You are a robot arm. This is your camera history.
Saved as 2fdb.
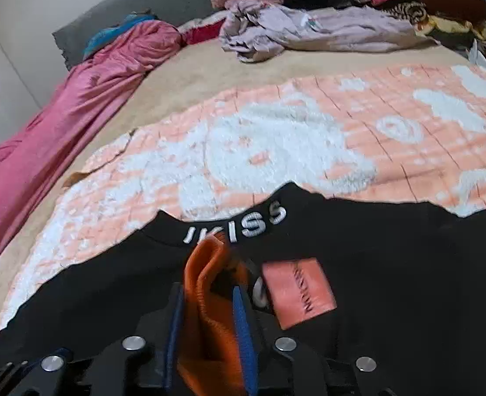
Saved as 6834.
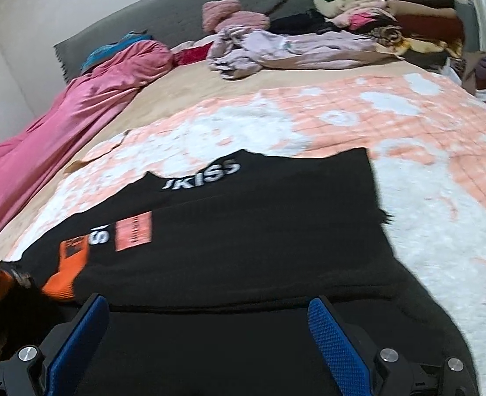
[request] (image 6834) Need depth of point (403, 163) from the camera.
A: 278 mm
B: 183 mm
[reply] A: 278 mm
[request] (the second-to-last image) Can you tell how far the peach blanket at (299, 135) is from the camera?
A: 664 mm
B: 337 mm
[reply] B: 337 mm
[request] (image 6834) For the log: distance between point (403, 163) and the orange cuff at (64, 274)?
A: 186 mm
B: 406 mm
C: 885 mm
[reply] B: 406 mm
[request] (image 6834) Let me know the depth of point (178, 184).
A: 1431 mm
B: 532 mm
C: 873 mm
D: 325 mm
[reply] D: 325 mm
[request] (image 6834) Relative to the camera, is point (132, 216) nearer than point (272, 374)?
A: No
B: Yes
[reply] A: No
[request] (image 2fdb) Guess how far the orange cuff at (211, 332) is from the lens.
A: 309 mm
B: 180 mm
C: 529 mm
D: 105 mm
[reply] D: 105 mm
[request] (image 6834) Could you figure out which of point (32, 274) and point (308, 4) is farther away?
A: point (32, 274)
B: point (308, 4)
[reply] B: point (308, 4)
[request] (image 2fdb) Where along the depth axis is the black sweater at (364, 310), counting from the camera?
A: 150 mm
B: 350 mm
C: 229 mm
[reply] A: 150 mm
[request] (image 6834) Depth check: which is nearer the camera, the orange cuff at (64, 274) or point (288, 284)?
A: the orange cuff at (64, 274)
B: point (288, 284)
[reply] B: point (288, 284)
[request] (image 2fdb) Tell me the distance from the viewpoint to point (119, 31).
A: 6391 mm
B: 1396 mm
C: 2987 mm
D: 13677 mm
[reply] B: 1396 mm
